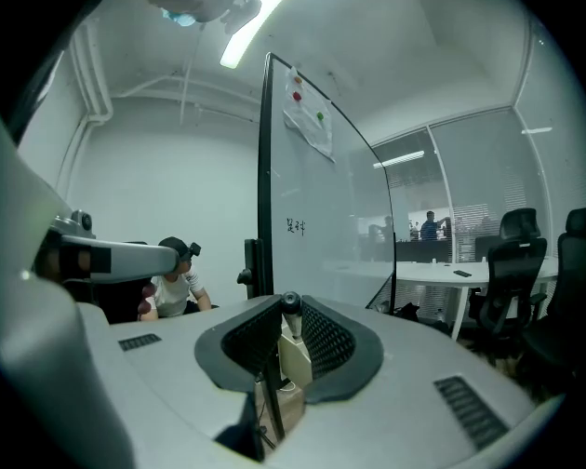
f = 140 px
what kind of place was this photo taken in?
an office or meeting room
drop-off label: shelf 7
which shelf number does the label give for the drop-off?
the label says it should go on shelf 7.
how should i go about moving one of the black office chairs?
roll it gently by the backrest
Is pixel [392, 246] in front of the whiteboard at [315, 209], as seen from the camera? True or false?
false
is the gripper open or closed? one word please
open
